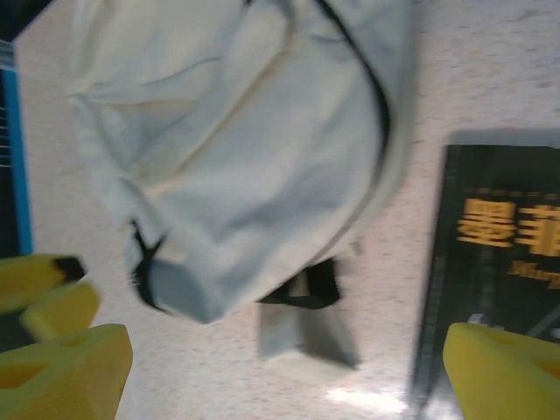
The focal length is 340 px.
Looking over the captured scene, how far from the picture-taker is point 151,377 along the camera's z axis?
0.413 m

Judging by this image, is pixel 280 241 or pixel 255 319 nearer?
pixel 280 241

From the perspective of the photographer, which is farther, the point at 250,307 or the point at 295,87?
the point at 250,307

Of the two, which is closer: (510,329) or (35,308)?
(35,308)

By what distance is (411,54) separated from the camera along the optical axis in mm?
235

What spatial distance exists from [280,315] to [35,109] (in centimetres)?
57.2

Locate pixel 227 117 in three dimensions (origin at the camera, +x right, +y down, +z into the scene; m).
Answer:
(-0.047, -0.085, 0.302)

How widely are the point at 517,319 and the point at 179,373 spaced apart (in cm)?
33.5

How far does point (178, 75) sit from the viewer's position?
317mm

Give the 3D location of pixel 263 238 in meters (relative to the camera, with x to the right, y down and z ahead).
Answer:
(-0.013, 0.018, 0.249)

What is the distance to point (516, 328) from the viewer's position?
19.9 centimetres

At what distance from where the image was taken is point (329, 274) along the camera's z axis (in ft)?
0.858

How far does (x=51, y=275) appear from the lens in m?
0.215

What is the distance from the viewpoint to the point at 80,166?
0.489 m

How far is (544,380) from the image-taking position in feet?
0.204

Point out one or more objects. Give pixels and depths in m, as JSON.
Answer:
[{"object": "bag", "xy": [236, 149], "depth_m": 0.299}, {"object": "black book", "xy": [507, 236], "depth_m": 0.199}]

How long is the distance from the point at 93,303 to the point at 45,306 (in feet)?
0.090

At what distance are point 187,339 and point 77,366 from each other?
0.327m
